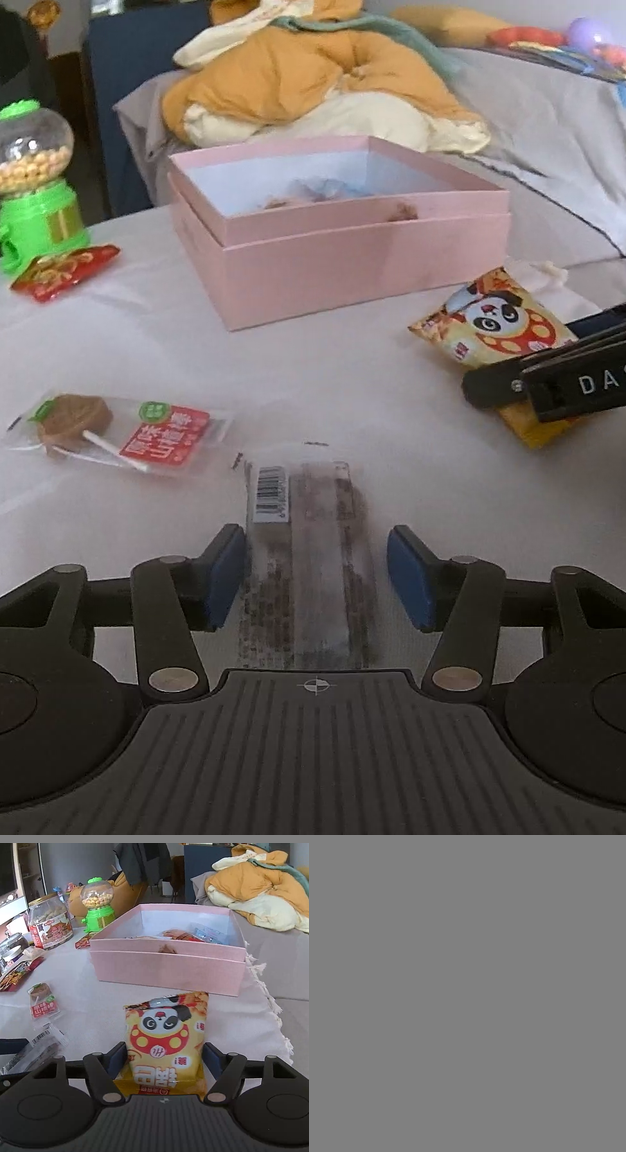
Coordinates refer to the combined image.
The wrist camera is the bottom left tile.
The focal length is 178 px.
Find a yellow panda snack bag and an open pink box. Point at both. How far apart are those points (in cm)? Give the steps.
Yellow panda snack bag: pixel (166, 1040), depth ~ 11.3 cm
Open pink box: pixel (169, 957), depth ~ 19.8 cm
Difference across the image ~ 7.7 cm
Depth difference = 19.8 - 11.3 = 8.5 cm
Straight-line distance = sqrt(difference across the image**2 + depth difference**2) = sqrt(7.7**2 + 8.5**2) = 11.5 cm
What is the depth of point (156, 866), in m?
1.078
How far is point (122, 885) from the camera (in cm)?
119.5
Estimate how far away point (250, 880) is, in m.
0.659
